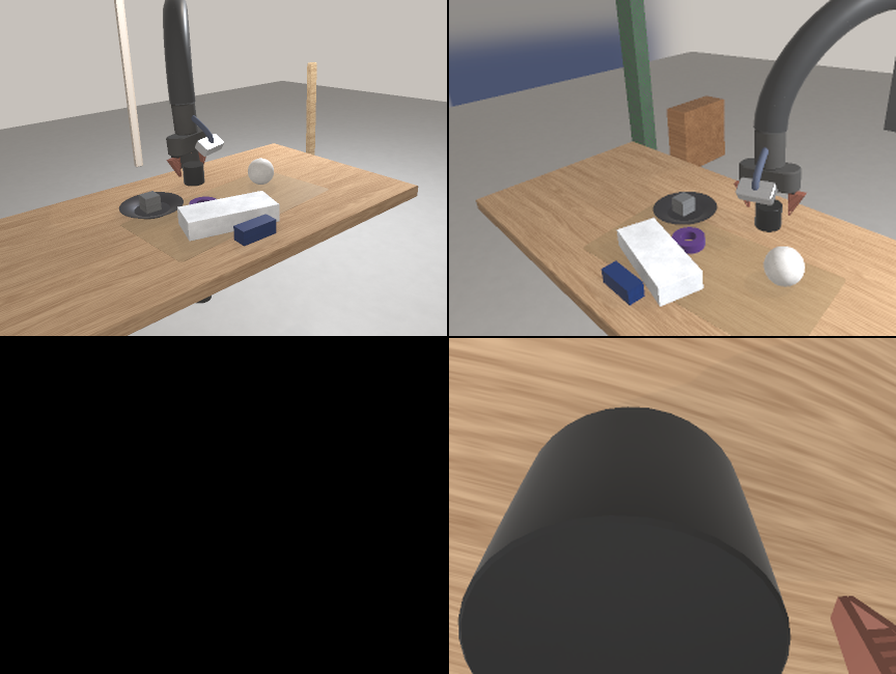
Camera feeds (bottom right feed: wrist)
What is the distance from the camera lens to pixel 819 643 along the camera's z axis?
141mm

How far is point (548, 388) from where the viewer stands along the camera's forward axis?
9.9 centimetres

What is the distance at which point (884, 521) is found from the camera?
120 mm

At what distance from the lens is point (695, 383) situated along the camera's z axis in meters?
0.101

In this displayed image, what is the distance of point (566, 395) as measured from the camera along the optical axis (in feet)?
0.330

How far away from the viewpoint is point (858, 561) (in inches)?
4.97
